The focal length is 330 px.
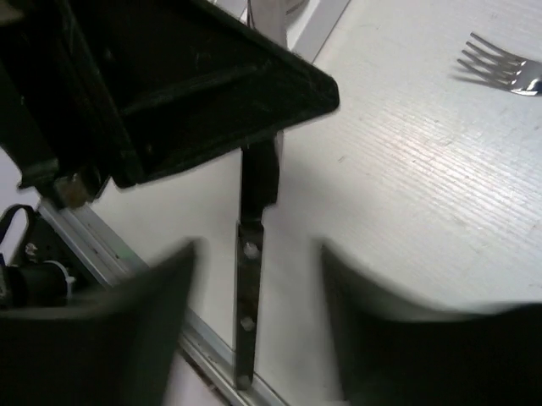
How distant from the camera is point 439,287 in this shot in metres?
0.248

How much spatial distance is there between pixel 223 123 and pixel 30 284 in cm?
34.1

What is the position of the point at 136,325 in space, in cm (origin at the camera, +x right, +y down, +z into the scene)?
(-3.5, 3.0, 8.5)

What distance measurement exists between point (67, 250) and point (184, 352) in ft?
0.663

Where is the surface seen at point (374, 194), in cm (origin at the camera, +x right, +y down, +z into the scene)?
(8.4, -1.1, 27.0)

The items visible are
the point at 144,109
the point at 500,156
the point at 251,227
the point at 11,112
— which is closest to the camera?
the point at 11,112

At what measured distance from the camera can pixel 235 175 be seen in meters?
0.322

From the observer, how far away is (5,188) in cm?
46.1

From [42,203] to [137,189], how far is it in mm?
163

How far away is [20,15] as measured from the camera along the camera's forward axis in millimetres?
76

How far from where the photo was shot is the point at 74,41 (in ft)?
0.277

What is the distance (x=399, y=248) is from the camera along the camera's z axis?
0.260 m

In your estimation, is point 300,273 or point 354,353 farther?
point 300,273

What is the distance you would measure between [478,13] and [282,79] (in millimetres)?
227

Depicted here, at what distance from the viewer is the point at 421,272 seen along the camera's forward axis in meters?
0.253

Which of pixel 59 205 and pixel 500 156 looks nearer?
pixel 59 205

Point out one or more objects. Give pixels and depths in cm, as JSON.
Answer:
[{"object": "knife", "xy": [247, 313], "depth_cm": 16.0}]

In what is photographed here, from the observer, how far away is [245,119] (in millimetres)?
115
